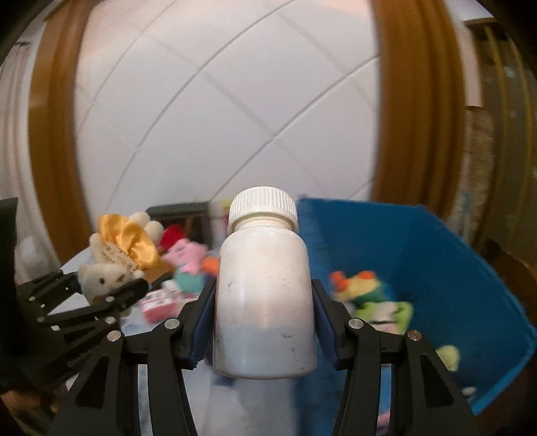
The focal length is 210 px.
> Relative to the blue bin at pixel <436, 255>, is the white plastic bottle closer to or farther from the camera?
Closer.
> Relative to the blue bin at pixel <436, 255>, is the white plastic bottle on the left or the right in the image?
Left.
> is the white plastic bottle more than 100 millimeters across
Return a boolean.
False
